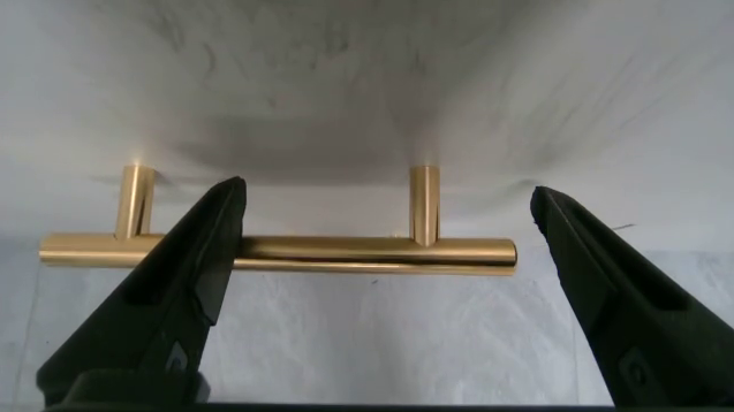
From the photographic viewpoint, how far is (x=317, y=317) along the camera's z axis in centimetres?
51.9

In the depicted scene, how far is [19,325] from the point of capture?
0.532 meters

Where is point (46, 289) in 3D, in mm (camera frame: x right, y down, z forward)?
(-461, 120, 537)

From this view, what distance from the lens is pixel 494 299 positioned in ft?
1.690

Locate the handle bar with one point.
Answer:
[343, 249]

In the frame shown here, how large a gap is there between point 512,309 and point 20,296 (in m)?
0.695

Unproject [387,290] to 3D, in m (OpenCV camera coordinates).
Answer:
(0.028, 0.116, 0.521)

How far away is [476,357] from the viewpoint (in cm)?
50.3

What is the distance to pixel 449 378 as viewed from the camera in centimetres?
50.0

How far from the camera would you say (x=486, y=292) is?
516mm

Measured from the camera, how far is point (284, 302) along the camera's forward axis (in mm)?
524

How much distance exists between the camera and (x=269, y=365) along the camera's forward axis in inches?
20.11

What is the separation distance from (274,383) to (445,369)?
0.229 metres

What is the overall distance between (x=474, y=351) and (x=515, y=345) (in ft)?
0.183

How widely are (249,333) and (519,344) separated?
1.197 ft
